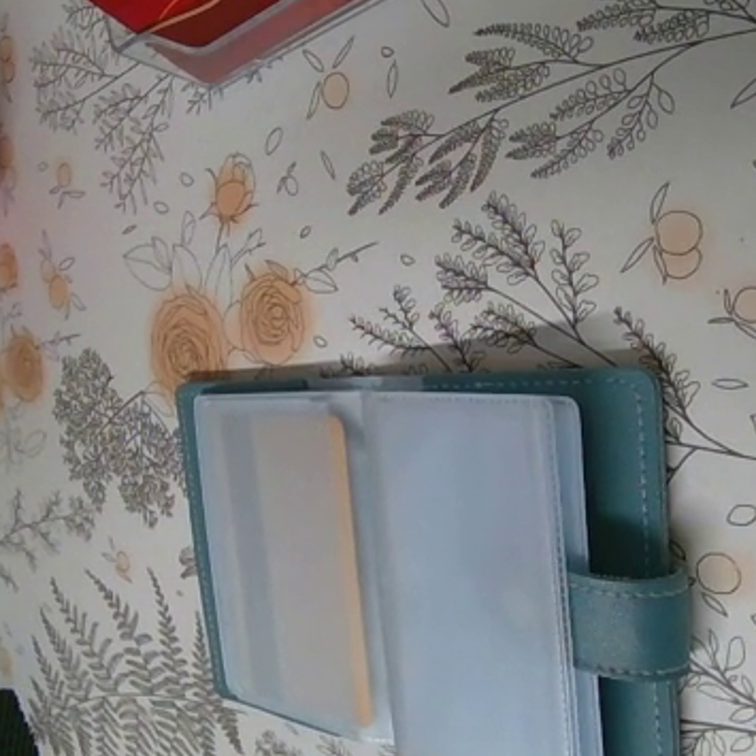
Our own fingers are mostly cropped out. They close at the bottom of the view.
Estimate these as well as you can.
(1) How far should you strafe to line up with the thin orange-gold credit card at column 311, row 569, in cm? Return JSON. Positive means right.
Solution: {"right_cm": -3.3}
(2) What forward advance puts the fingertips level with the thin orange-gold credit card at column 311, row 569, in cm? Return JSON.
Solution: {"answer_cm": 11.8}
